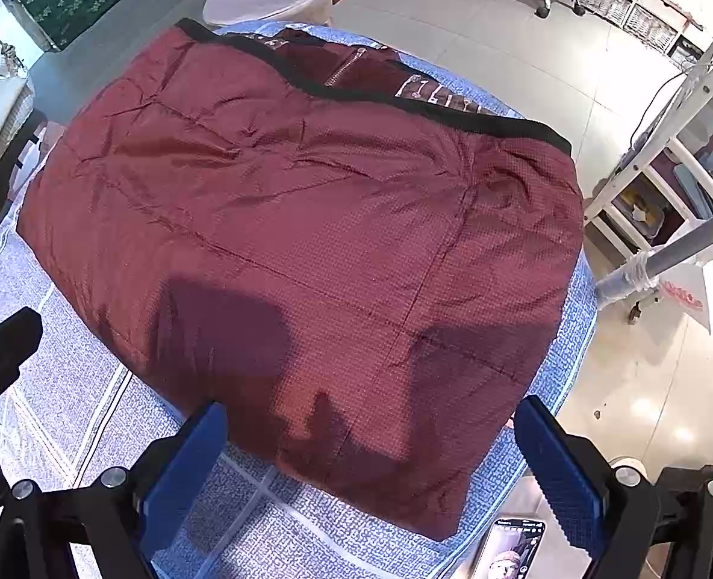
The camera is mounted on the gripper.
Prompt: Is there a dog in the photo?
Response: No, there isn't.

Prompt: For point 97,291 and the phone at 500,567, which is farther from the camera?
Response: The phone at 500,567.

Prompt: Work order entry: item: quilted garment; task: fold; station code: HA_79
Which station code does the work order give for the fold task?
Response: The station code is HA_79.

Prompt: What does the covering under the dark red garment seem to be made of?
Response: It seems to be made of woven fabric.

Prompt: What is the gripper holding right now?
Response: Nothing, it's empty.

